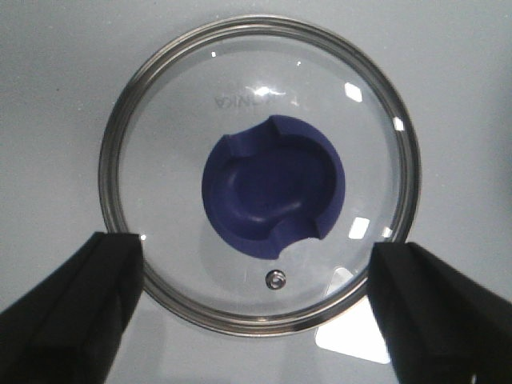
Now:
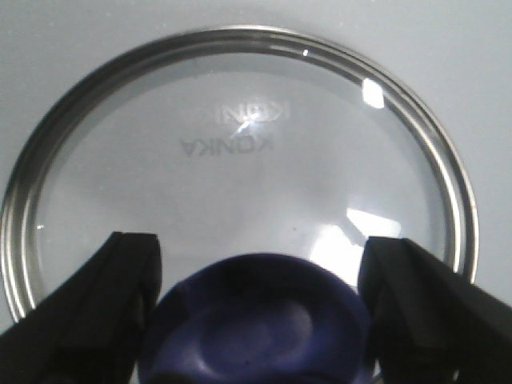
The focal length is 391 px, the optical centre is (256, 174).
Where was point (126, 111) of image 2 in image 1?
[179, 79]
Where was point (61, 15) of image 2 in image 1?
[142, 20]
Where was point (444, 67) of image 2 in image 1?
[384, 47]
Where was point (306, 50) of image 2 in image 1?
[294, 37]
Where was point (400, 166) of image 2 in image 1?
[362, 112]
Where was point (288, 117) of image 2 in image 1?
[284, 80]
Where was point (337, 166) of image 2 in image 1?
[319, 113]
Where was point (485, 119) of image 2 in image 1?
[416, 80]
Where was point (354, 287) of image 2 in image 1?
hidden
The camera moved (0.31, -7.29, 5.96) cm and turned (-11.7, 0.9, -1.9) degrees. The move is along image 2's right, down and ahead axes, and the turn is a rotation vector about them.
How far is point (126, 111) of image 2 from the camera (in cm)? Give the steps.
Match in image 1: (179, 79)
Lens distortion: small
Without the rotation = (179, 79) rotated by (11.7, -0.9, 1.9) degrees = (171, -15)
Shift in y = -15 - 111 = -126 px
Pixels from centre = -15 - 174 = -189 px
Depth = (focal length · move down - pixels from centre · move ahead) / shift = (391 · (-7.29) - (-189) · 5.96) / (-126) = (-2850.39 - (-1126.44)) / (-126) = -1723.95 / (-126) = 13.7 cm
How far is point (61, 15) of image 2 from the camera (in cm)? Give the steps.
Match in image 1: (142, 20)
Lens distortion: small
Without the rotation = (142, 20) rotated by (11.7, -0.9, 1.9) degrees = (129, -87)
Shift in y = -87 - 15 = -102 px
Pixels from centre = -87 - 174 = -261 px
Depth = (focal length · move down - pixels from centre · move ahead) / shift = (391 · (-7.29) - (-261) · 5.96) / (-102) = (-2850.39 - (-1555.56)) / (-102) = -1294.83 / (-102) = 12.7 cm
